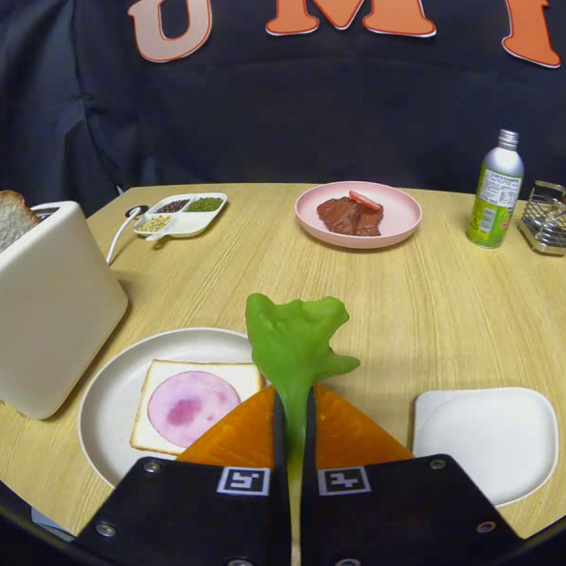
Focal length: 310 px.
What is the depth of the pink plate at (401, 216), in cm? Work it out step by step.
Actual size: about 20.6 cm
Edge pixels: (296, 214), (421, 214)
Size in pixels = 421 - 296 = 125 px
Depth = focal length * actual size / size in pixels = 310 * 20.6 / 125 = 51.1 cm
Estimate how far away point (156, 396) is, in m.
0.202
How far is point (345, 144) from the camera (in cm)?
65.0
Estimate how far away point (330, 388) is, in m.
0.242
